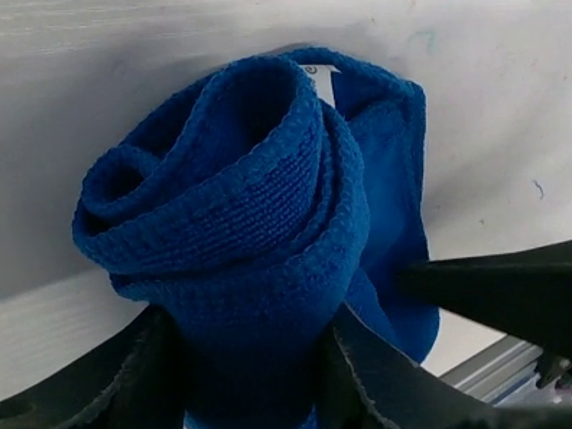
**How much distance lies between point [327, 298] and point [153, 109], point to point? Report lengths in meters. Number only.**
0.064

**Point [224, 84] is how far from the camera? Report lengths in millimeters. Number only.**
122

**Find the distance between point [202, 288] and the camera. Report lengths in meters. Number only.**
0.107

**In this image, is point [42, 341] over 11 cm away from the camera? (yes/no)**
yes

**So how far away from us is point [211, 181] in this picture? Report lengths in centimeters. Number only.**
10.3

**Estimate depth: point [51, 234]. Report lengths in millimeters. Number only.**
141

